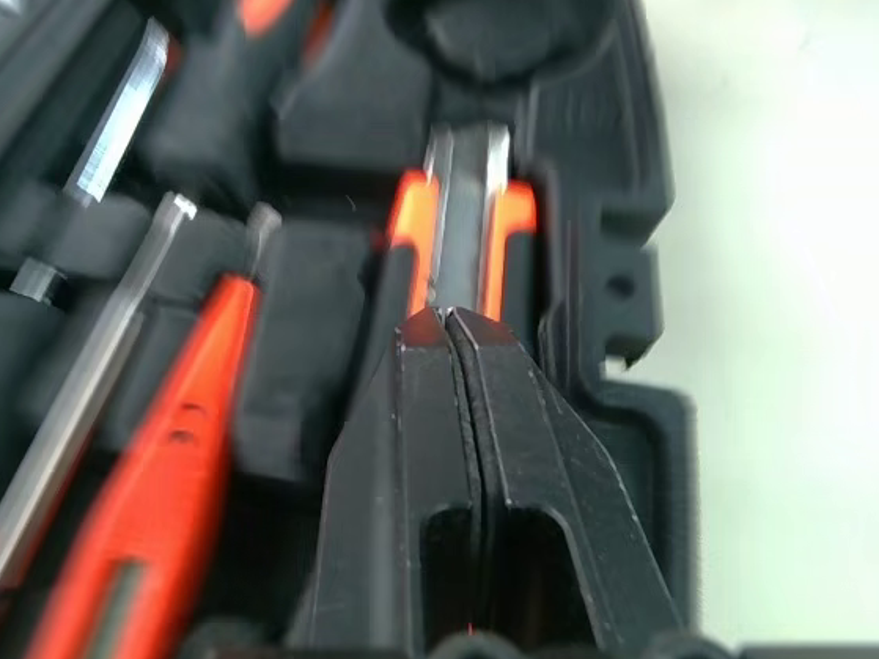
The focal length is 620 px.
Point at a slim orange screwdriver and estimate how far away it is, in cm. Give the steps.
Pixel: (151, 471)
Endpoints: (115, 467), (221, 515)
Size in pixels = sqrt((221 - 115)**2 + (515 - 467)**2) = 116 px
True size ~ 1.8 cm
Distance = focal length * true size / size in pixels = 620 * 1.8 / 116 = 9.6 cm
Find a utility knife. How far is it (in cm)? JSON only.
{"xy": [463, 217], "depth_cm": 12.5}
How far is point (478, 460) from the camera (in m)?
0.062
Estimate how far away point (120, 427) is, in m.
0.104
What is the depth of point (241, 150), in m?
0.135
